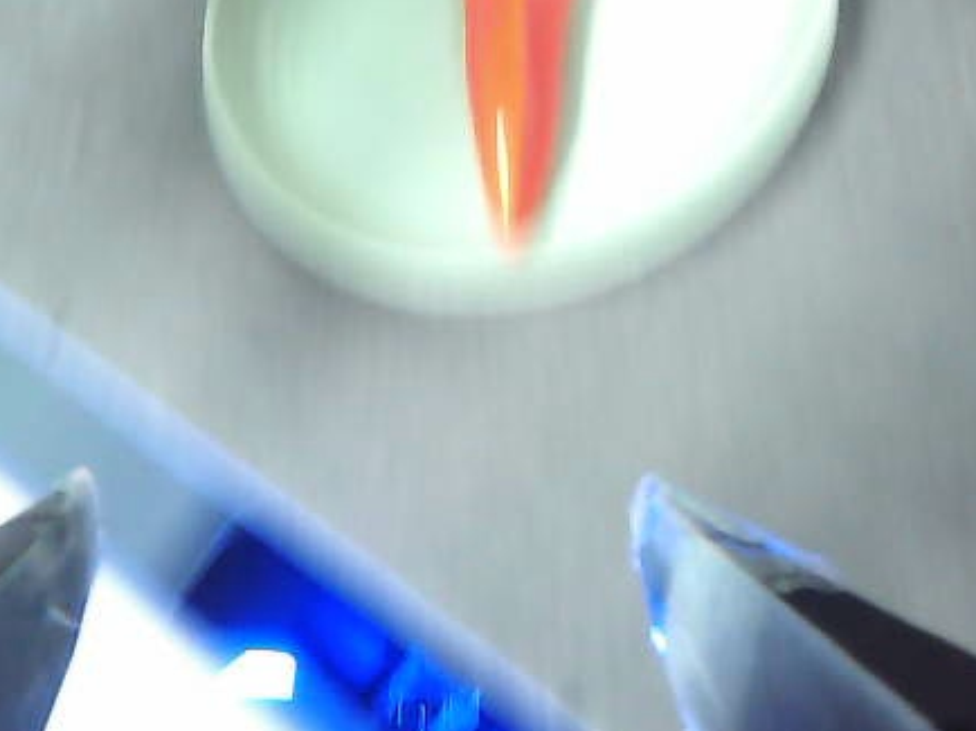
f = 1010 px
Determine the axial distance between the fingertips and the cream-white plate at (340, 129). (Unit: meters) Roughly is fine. 0.23
